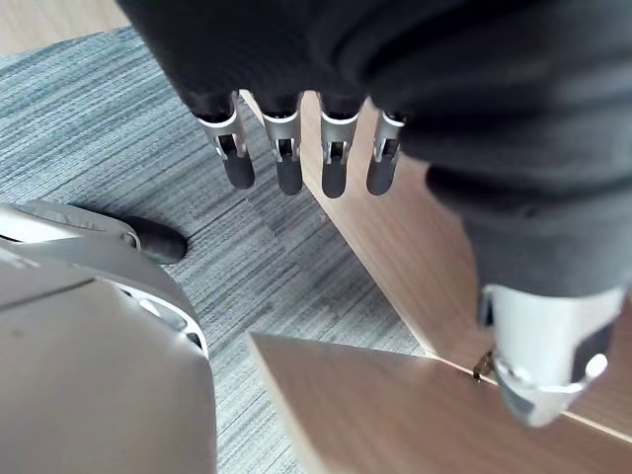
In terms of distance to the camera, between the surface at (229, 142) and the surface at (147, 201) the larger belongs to the surface at (147, 201).
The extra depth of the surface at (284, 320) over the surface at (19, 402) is 501 mm.
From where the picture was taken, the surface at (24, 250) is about 180 mm away.
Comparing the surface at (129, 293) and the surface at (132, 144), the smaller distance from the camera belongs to the surface at (129, 293).
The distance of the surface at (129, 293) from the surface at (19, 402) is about 91 mm.
